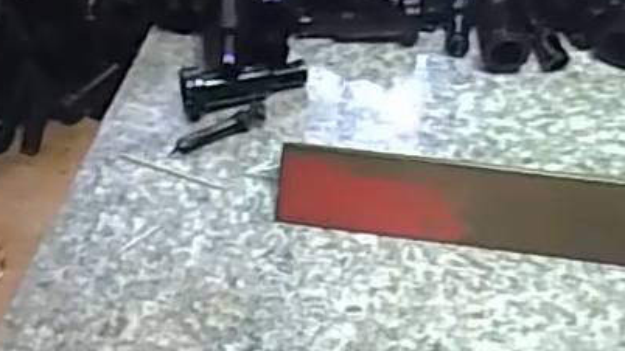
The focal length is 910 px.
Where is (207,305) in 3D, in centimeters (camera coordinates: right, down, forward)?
(-4.5, 5.6, 39.1)

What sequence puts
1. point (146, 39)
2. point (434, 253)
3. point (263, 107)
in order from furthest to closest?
1. point (146, 39)
2. point (263, 107)
3. point (434, 253)

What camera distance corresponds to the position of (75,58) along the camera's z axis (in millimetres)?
494

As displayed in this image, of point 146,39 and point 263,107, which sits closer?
point 263,107

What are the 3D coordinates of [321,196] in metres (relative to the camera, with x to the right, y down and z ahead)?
(0.003, 0.009, 0.420)

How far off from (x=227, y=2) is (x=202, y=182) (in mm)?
101

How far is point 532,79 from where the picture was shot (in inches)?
19.41

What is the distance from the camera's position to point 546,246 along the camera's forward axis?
419 millimetres

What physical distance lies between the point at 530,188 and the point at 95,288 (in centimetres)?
19.8

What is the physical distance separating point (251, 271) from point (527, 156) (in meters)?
0.150

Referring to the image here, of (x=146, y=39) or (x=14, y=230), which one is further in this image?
(x=146, y=39)

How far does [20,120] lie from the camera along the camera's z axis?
19.29 inches

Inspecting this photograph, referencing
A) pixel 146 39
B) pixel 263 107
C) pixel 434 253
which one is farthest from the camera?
pixel 146 39

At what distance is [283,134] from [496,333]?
14.5 centimetres

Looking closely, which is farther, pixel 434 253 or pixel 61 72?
pixel 61 72

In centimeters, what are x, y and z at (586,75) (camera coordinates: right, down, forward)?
(14.4, -5.3, 49.5)

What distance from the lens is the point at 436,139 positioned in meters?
0.459

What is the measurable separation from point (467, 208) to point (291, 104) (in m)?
0.110

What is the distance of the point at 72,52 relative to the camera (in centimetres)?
49.4

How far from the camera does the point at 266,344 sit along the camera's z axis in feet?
1.242

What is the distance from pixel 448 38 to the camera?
503 millimetres

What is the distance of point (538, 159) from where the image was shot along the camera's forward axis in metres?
0.453

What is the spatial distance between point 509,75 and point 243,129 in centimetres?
14.6
